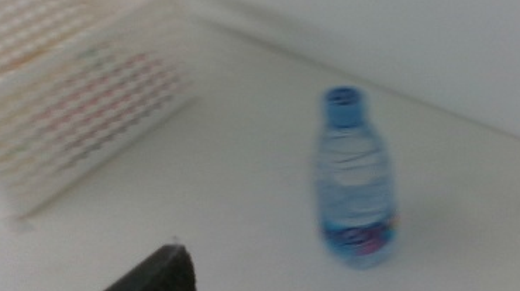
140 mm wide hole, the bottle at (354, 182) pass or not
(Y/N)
Y
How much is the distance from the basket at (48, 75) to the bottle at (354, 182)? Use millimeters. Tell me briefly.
Somewhere around 272 mm.
